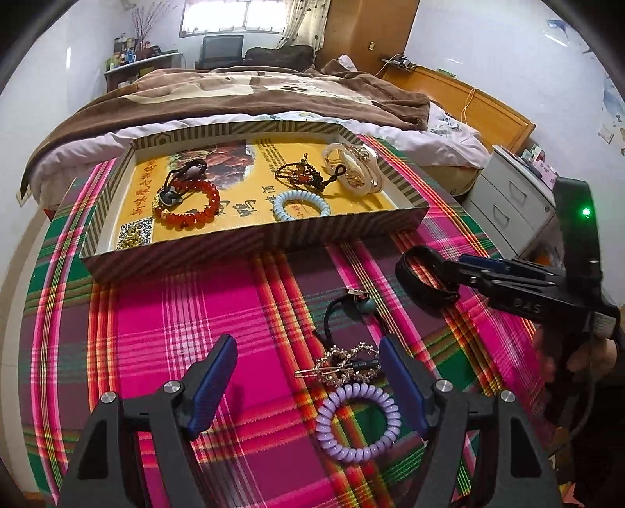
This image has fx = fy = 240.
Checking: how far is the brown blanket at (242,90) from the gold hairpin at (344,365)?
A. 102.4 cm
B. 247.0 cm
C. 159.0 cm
A
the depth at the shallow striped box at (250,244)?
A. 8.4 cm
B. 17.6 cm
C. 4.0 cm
B
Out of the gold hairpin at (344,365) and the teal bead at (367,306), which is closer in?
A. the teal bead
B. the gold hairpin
B
